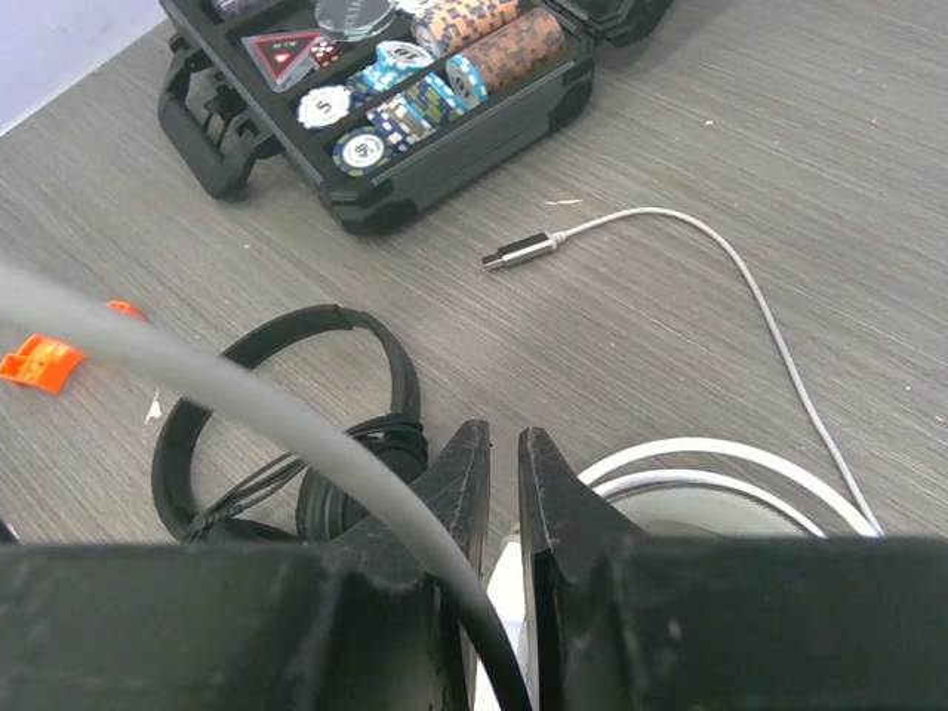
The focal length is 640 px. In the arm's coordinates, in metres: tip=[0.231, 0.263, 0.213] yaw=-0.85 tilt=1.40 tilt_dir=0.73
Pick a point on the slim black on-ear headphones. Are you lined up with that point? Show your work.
Slim black on-ear headphones: pixel (393, 437)
Spot straight below the gripper: (549, 598)
Offset right in the image ≈ -0.072 m
Offset up in the image ≈ 0.070 m
Image right, in the arm's axes = (cos(yaw), sin(yaw)) = (cos(-0.85), sin(-0.85)) = (0.660, -0.751)
Image up, in the arm's axes = (-sin(yaw), cos(yaw)) = (0.751, 0.660)
Move = offset right × image right + offset up × image up = -0.072 × (0.660, -0.751) + 0.070 × (0.751, 0.660) = (0.005, 0.100) m
New position = tip + move = (0.231, 0.263) + (0.005, 0.100) = (0.236, 0.363) m
Length of the move = √(0.005² + 0.100²) = 0.100 m
Lined up (within 0.02 m)? 0.100 ≥ 0.02, so no
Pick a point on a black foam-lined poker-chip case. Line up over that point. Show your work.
Black foam-lined poker-chip case: pixel (231, 132)
Spot straight below the gripper: (549, 598)
Offset right in the image ≈ -0.219 m
Offset up in the image ≈ 0.325 m
Image right, in the arm's axes = (cos(yaw), sin(yaw)) = (cos(-0.85), sin(-0.85)) = (0.660, -0.751)
Image up, in the arm's axes = (-sin(yaw), cos(yaw)) = (0.751, 0.660)
Move = offset right × image right + offset up × image up = -0.219 × (0.660, -0.751) + 0.325 × (0.751, 0.660) = (0.100, 0.379) m
New position = tip + move = (0.231, 0.263) + (0.100, 0.379) = (0.331, 0.642) m
Length of the move = √(0.100² + 0.379²) = 0.392 m
Lined up already (within 0.02 m)? 0.392 ≥ 0.02, so no
